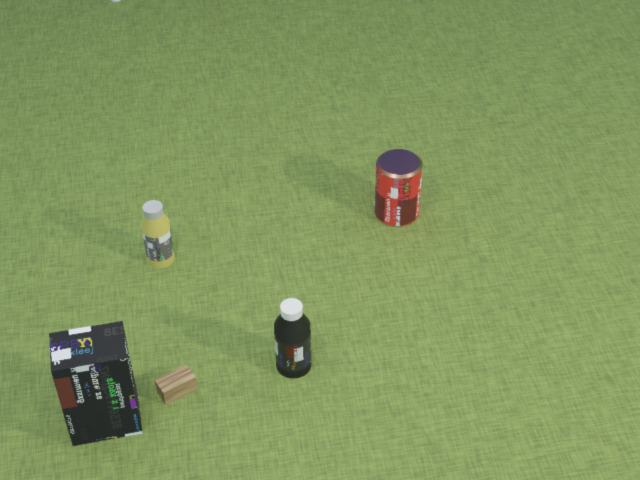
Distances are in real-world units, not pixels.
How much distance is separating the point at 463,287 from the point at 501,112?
0.467m

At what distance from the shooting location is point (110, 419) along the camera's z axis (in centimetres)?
137.3

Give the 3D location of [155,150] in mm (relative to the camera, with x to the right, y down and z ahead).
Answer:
(-294, -160, 1859)

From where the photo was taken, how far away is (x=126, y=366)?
1311 millimetres

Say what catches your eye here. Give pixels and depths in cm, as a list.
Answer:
- block (176, 384): 143.5 cm
- can (397, 187): 164.3 cm

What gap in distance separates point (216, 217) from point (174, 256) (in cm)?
11.1

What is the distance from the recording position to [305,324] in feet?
4.667

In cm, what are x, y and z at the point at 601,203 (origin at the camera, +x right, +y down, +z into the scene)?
(47.2, -6.1, 174.2)

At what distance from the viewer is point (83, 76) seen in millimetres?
2031

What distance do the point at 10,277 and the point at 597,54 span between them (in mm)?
1206

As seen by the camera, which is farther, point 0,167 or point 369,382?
point 0,167

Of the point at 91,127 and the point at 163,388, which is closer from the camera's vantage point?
the point at 163,388

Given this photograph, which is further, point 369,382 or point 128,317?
point 128,317

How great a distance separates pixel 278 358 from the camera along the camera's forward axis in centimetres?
146.1

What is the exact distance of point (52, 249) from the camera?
5.493 ft

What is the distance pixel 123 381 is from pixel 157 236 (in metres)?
0.325

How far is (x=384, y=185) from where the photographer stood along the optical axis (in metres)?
1.651

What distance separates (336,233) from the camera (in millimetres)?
1695
